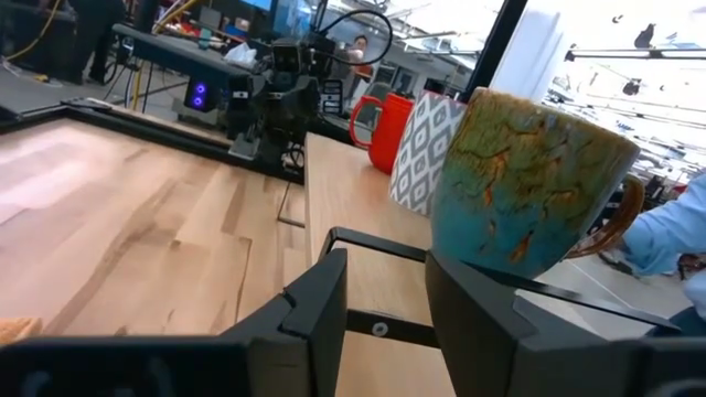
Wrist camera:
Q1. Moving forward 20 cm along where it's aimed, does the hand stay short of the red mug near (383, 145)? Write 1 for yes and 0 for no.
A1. 1

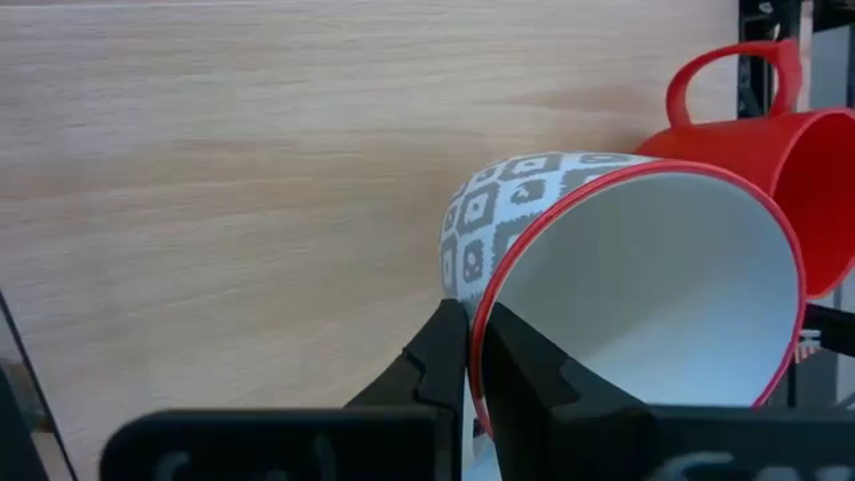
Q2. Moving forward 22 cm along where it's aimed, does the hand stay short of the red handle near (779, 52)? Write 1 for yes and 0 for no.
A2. 0

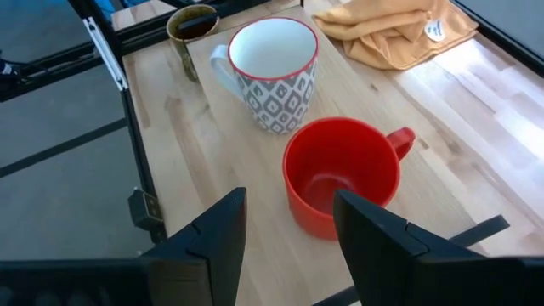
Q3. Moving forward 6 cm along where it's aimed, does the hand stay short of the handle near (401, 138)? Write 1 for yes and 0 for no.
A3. 1

